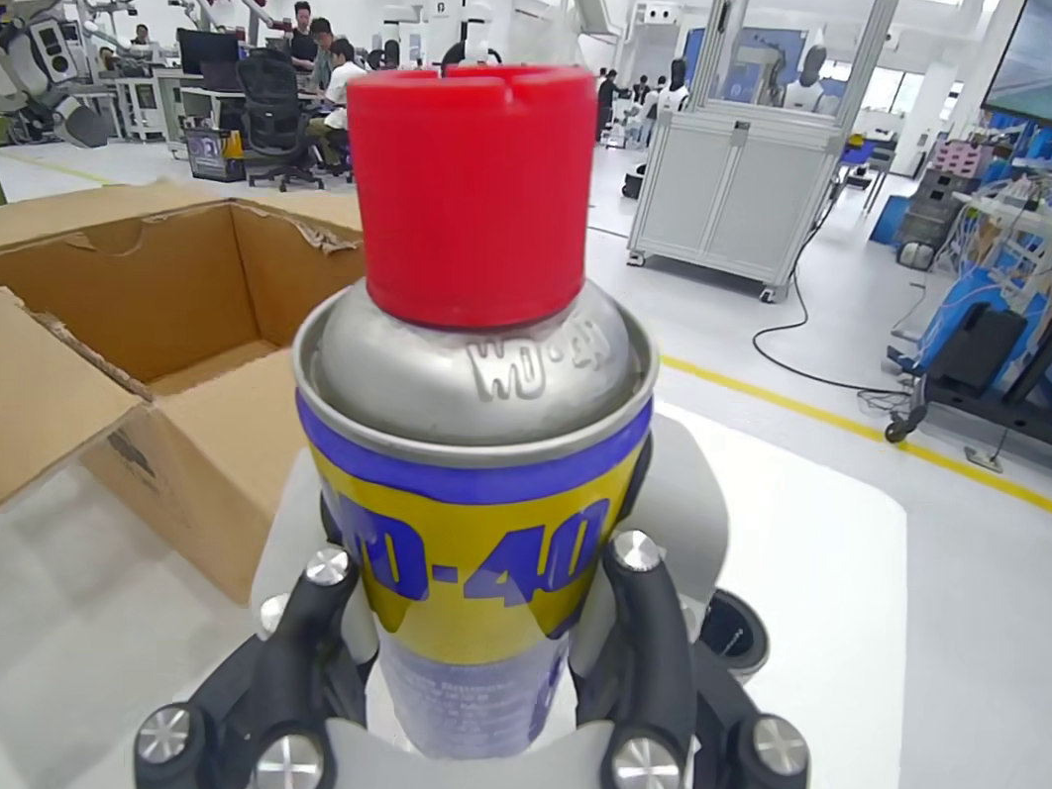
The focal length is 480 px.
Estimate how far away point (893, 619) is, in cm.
32.3
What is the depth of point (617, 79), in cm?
559.2
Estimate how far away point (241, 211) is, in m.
0.463
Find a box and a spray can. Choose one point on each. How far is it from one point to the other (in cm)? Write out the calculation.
Box: at (124, 330), depth ≈ 43.5 cm
Spray can: at (476, 388), depth ≈ 6.7 cm
Difference in the image plane ≈ 35.1 cm
Depth difference = 43.5 − 6.7 = 36.8 cm
Straight-line distance = √(difference in the image plane² + depth difference²) = √(35.1² + 36.8²) = 50.9 cm
